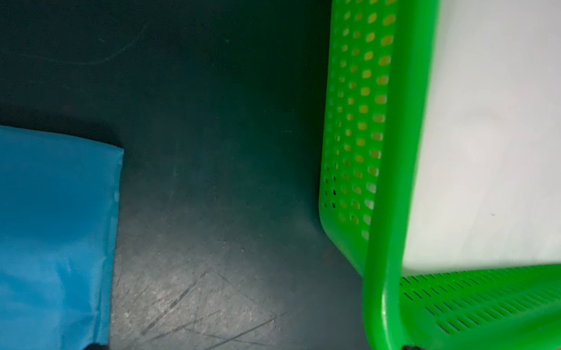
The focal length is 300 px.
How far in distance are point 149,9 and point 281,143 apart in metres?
0.10

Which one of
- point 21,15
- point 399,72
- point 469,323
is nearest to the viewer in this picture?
point 399,72

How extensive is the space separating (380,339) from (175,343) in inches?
4.97

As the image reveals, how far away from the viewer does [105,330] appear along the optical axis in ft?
0.51

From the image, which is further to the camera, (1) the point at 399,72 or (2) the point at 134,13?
(2) the point at 134,13

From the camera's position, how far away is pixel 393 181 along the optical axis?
10.8 centimetres

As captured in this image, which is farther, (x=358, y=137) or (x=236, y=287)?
(x=236, y=287)

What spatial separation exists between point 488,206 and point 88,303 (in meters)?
0.24

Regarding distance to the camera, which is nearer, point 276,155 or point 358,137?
point 358,137

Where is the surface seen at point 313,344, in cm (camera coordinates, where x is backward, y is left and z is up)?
(-22.8, -2.5, -12.3)

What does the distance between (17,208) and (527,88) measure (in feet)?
0.85

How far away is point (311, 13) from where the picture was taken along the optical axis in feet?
0.60

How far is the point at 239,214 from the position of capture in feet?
0.60

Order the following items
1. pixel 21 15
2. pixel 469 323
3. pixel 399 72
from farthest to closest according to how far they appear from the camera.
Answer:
pixel 469 323 → pixel 21 15 → pixel 399 72

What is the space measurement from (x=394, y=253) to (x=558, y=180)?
17.9 centimetres

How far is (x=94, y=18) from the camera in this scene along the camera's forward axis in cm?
13.7

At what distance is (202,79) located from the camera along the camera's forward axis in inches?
6.39

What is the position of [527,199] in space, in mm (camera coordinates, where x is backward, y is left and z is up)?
(-211, -161, -16)

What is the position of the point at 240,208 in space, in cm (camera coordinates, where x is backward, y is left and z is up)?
(-18.4, 2.5, -2.0)

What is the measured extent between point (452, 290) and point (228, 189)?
0.15 metres

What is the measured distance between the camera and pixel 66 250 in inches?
4.92

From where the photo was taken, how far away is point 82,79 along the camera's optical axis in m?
0.14

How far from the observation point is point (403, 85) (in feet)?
0.34
